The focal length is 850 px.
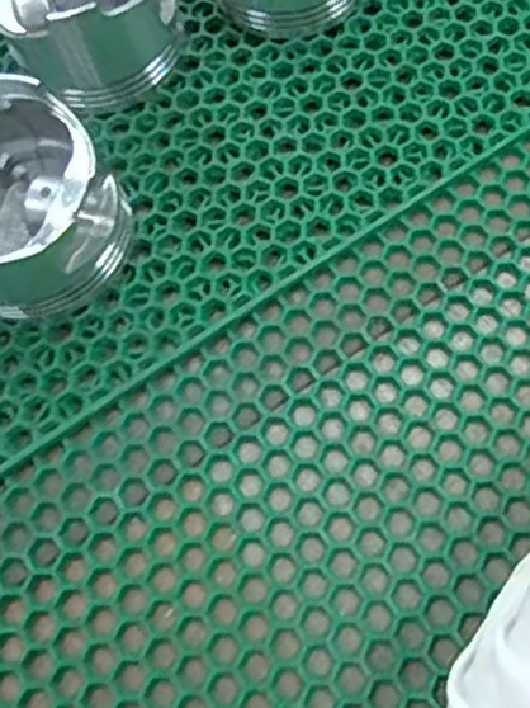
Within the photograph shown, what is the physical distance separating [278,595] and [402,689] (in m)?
0.05

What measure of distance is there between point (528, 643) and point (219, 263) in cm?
18.4

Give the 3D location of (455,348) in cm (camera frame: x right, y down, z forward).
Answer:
(7.2, -0.2, 31.3)

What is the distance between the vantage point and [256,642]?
0.29 metres

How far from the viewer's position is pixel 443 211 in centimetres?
33.3

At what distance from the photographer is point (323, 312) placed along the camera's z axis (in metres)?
0.33

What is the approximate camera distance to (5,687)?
30.1 cm

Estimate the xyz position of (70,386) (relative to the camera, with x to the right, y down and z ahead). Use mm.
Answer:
(-70, 11, 331)

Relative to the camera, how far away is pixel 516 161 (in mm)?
335

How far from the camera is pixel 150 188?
14.04 inches

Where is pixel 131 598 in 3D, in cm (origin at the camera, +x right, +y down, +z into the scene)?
(-4.3, 8.1, 30.4)

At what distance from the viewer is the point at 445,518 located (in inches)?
11.48

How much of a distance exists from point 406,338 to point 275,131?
0.357 feet

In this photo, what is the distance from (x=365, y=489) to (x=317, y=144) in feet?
0.48

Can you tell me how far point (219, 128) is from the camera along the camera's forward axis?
1.190 feet

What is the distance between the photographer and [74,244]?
1.030 ft
